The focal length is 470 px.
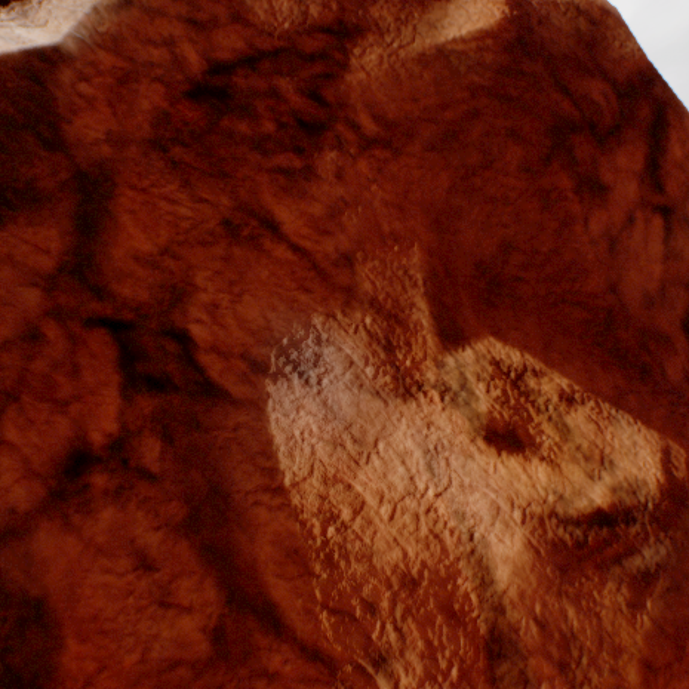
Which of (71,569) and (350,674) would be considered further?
(350,674)

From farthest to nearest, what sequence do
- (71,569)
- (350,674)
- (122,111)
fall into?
(122,111)
(350,674)
(71,569)

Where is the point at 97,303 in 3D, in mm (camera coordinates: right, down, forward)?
(-1430, -235, 2688)

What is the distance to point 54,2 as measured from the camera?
10.8 feet

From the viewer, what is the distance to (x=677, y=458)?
12.5 ft

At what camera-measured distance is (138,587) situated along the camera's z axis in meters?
2.13

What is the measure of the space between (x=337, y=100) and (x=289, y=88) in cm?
39

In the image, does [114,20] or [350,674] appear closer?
[350,674]

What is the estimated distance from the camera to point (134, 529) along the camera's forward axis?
2.22 meters

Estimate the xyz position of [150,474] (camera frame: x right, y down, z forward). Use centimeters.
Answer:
(-100, 67, 237)

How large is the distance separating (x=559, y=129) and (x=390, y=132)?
1.61 m

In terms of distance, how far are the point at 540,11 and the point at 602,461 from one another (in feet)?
13.5

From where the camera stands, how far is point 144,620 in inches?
82.3

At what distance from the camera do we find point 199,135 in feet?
11.1

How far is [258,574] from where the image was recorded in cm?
247

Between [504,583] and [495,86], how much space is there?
3.93 metres

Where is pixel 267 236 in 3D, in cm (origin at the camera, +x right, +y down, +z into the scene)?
(-55, -75, 334)

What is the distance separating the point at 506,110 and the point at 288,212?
2219mm

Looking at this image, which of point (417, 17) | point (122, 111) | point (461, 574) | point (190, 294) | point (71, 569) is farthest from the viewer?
point (417, 17)

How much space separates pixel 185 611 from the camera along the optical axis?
7.27 ft

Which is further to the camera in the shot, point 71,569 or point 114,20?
point 114,20

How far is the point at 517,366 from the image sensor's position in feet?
12.1

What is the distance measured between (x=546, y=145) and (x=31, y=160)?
3.97 metres
